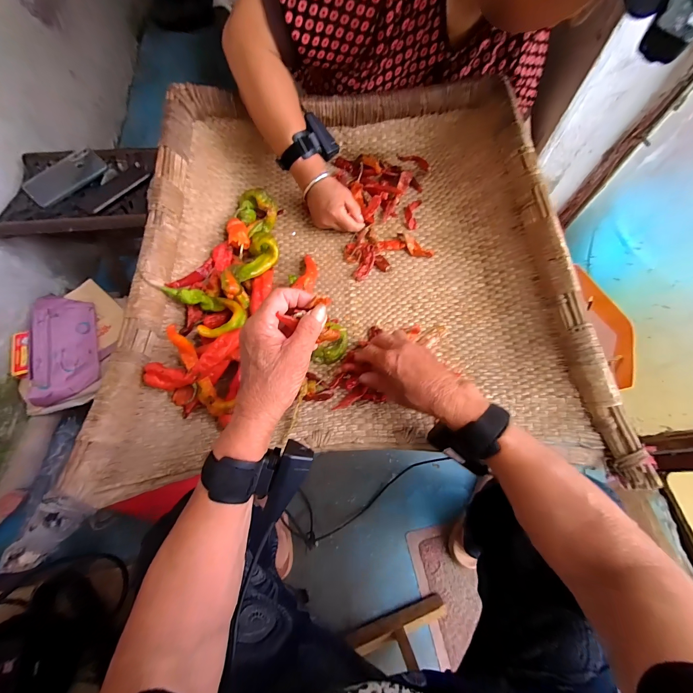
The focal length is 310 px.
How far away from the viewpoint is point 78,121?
38.73 inches

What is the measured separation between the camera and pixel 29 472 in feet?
2.155

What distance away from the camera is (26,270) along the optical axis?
2.372ft

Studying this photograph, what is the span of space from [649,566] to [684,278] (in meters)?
0.723

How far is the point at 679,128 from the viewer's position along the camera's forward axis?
0.631 metres

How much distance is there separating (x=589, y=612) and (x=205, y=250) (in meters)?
0.629

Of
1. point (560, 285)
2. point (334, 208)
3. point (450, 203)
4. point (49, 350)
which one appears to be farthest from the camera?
point (49, 350)

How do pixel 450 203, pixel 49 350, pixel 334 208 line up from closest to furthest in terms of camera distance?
pixel 334 208
pixel 450 203
pixel 49 350

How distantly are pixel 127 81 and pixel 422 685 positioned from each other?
2006mm

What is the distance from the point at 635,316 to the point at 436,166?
25.25 inches

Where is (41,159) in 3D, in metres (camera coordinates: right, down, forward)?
(-0.720, -0.442, 0.724)

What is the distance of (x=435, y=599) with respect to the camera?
0.638m

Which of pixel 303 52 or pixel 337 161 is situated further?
pixel 337 161

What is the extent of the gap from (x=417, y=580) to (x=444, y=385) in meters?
0.564

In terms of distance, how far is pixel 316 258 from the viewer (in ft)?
1.764

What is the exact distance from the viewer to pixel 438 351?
0.471 m

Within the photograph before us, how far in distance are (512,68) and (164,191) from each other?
2.071 ft

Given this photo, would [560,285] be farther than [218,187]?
No

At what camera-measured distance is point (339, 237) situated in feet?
1.812

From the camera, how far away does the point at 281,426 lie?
1.348 feet

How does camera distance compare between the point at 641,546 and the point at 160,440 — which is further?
the point at 160,440

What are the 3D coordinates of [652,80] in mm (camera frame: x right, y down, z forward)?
(606, -527, 607)

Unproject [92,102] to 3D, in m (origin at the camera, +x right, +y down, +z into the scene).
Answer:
(-0.872, -0.837, 1.053)
